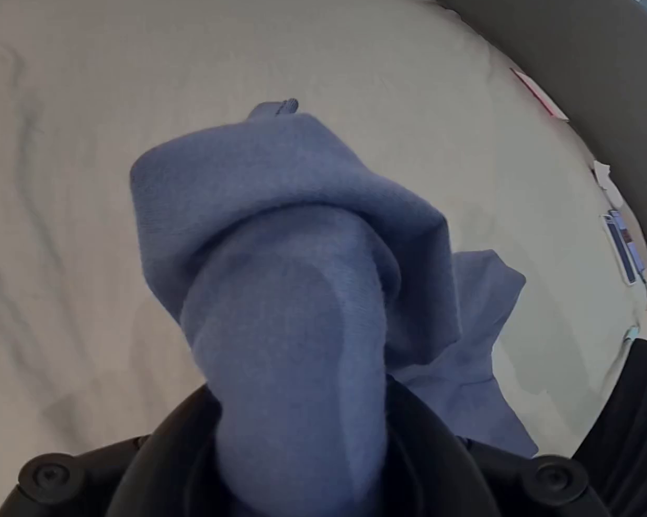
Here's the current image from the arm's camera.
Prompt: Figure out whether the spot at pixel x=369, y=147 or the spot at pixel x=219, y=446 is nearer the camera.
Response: spot at pixel x=219, y=446

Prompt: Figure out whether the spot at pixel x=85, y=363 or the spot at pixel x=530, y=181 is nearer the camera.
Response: spot at pixel x=85, y=363

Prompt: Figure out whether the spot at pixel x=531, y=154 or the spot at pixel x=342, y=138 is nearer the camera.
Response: spot at pixel x=342, y=138

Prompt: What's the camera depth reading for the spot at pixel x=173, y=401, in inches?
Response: 5.3

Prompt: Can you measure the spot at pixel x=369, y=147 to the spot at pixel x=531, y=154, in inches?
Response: 13.7

